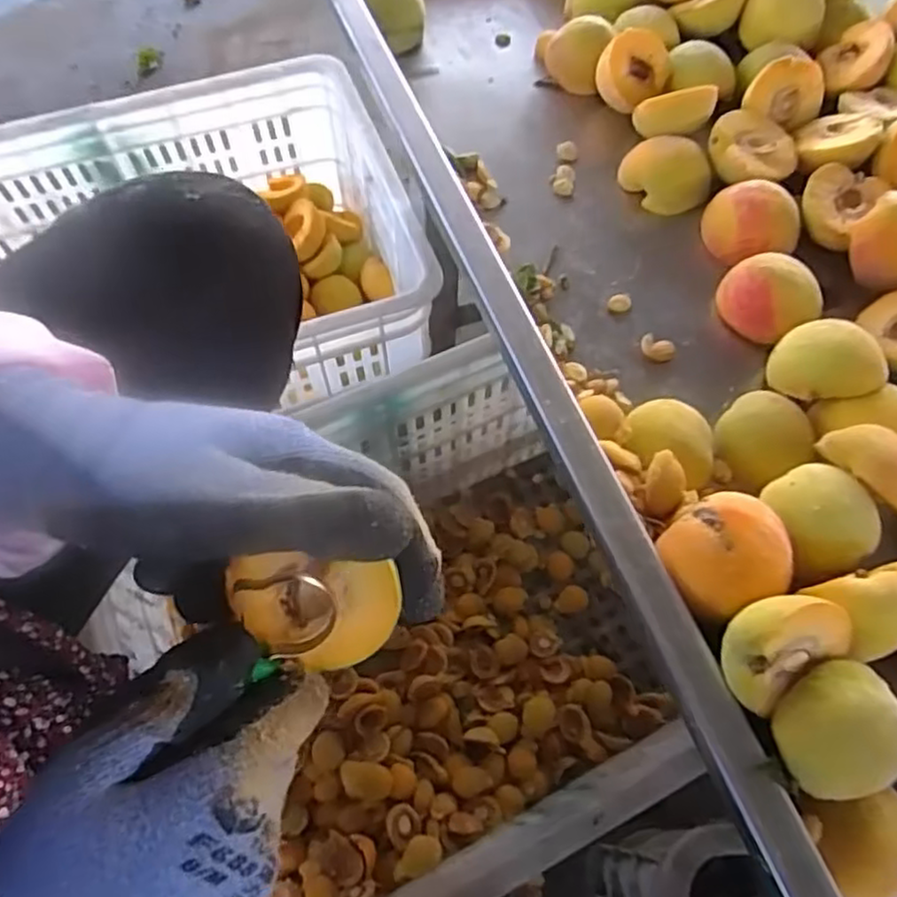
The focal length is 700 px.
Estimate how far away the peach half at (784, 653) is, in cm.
29.4
